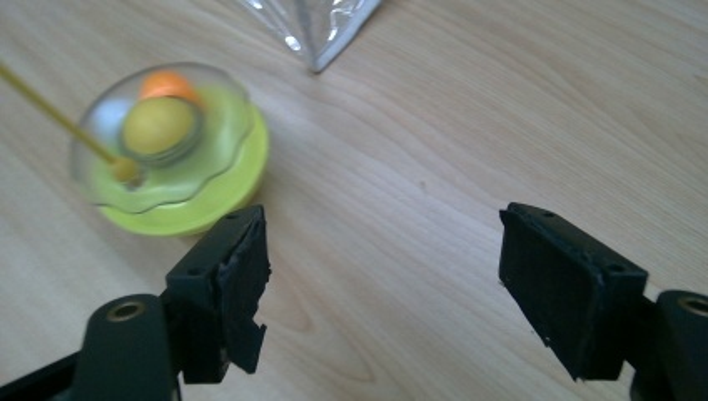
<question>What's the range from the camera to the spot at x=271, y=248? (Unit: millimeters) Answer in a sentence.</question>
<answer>The z-distance from the camera to the spot at x=271, y=248 is 199 millimeters.</answer>
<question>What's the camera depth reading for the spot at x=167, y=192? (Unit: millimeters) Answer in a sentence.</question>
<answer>From the lens, the spot at x=167, y=192 is about 150 millimeters away.</answer>
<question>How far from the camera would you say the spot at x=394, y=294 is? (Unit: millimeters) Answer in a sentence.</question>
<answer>Measured from the camera, the spot at x=394, y=294 is 191 millimeters away.</answer>
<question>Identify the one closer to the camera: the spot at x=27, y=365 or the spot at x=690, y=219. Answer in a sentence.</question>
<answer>Comparing how far the spot at x=27, y=365 and the spot at x=690, y=219 are from the camera, the nearer is the spot at x=27, y=365.</answer>
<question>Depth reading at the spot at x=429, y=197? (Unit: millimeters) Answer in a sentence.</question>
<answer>In camera coordinates, the spot at x=429, y=197 has a depth of 212 millimeters.</answer>
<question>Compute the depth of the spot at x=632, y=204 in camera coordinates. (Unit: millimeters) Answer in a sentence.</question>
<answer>From where the picture was taken, the spot at x=632, y=204 is about 212 millimeters away.</answer>
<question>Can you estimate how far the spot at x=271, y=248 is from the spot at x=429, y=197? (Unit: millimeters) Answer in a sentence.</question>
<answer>The actual distance between the spot at x=429, y=197 and the spot at x=271, y=248 is close to 95 millimeters.</answer>
